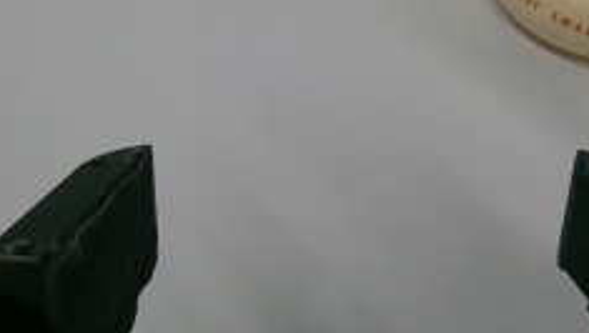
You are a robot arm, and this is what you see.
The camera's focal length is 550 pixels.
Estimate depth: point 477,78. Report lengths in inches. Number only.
8.3
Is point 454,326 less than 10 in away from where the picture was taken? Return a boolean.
True
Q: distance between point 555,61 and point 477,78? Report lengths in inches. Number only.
1.3
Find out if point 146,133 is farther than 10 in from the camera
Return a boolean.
False
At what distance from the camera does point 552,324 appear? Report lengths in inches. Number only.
6.2
